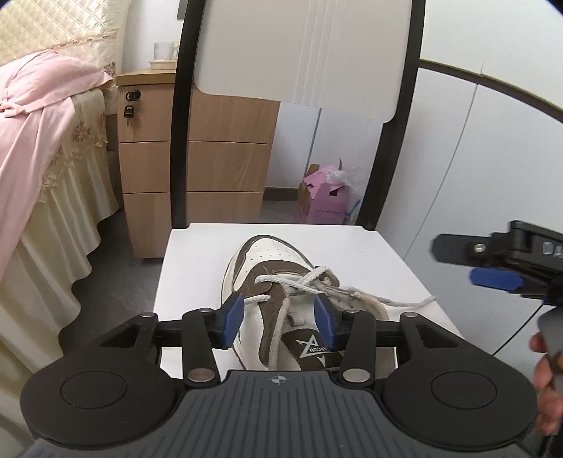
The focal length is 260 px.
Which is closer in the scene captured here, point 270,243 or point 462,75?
point 270,243

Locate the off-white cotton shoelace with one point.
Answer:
(278,331)

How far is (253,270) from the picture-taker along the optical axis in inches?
8.49

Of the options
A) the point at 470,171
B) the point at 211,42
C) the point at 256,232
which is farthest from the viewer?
the point at 470,171

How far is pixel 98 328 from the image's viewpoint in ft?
1.90

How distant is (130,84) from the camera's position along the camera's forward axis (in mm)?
461

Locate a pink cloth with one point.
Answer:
(39,116)

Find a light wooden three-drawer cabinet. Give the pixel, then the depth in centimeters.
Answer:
(197,159), 63.5 centimeters

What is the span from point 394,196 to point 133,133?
710 mm

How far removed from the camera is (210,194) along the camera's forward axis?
0.71 metres

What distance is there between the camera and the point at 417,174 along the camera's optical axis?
0.60 meters

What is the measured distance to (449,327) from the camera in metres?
0.28

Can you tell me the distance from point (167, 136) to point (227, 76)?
0.36 m

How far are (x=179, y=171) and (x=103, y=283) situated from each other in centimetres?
62.1

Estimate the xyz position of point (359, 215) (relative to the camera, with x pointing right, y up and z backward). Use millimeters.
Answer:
(148, 37, -469)

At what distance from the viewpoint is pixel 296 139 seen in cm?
115.2

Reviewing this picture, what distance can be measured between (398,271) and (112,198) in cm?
81.2

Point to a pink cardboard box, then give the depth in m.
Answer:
(326, 201), 0.852 m

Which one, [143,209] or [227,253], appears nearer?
[227,253]

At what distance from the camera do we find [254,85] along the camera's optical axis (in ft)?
0.97

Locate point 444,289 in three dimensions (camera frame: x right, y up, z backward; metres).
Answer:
(0.390, -0.125, -0.522)
